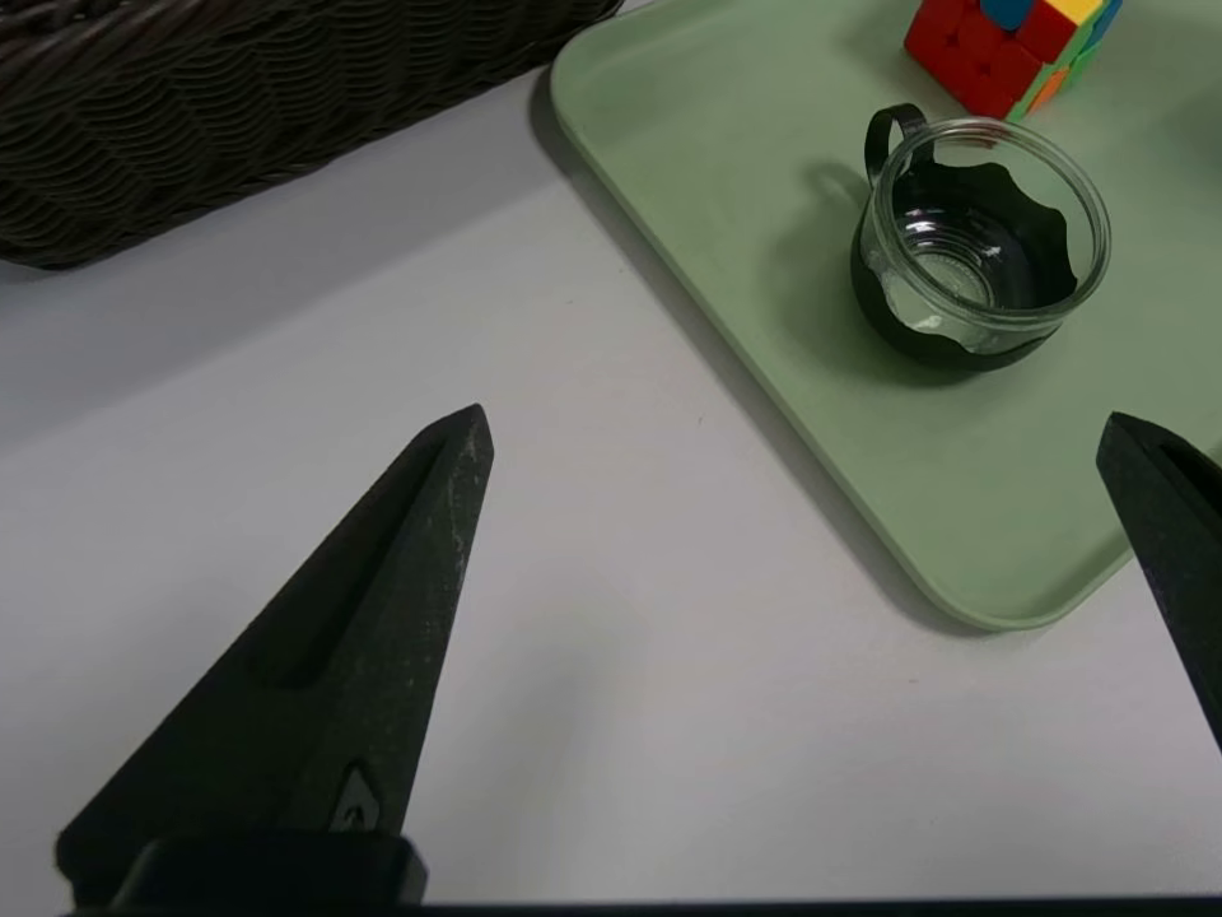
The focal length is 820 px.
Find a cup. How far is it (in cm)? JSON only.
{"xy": [982, 237], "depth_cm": 28.8}
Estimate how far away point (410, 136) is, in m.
0.29
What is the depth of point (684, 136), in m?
0.31
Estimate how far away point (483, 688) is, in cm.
23.2
